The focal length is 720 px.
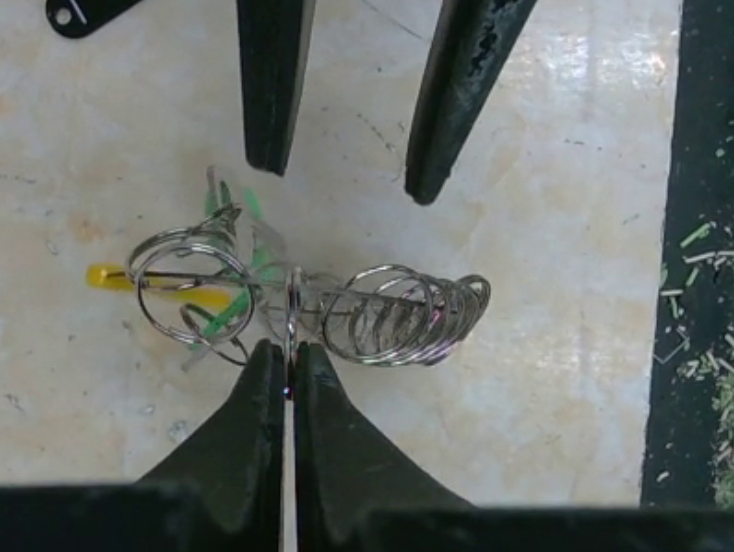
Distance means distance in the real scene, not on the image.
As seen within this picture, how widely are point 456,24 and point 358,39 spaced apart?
17.2 centimetres

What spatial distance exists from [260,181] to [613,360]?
0.138 meters

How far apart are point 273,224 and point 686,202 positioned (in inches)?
5.91

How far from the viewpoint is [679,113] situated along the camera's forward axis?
10.76 inches

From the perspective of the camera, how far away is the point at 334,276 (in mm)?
259

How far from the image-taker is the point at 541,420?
25.9 centimetres

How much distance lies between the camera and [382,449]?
93 millimetres

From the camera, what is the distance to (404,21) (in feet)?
0.851

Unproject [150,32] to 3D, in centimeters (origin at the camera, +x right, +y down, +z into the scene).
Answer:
(-8.1, -9.1, 26.1)

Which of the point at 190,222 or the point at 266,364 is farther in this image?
the point at 190,222

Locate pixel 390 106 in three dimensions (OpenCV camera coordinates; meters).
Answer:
(0.008, -0.061, 0.259)

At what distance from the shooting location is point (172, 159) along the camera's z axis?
26.1 centimetres

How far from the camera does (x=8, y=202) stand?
26.2 centimetres

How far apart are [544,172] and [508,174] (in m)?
0.013

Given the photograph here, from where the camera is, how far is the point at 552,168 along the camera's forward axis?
25.9cm

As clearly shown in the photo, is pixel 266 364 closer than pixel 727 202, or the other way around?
pixel 266 364

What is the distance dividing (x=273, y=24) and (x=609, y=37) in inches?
7.69

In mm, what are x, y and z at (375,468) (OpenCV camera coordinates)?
(1, 23, 86)

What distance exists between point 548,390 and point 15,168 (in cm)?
21.2

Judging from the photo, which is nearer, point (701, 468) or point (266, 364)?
point (266, 364)

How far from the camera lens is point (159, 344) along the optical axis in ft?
0.856
